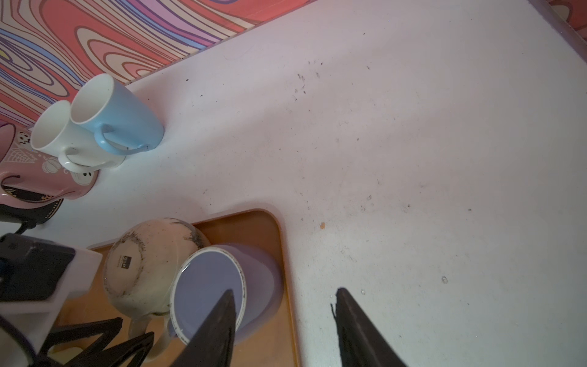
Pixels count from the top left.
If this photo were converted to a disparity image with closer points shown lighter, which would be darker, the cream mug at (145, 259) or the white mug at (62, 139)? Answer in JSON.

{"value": "the white mug"}

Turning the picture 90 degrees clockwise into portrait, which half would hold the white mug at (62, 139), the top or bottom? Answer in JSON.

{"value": "top"}

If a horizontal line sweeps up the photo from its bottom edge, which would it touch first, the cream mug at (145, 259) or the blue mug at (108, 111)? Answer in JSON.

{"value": "the cream mug"}

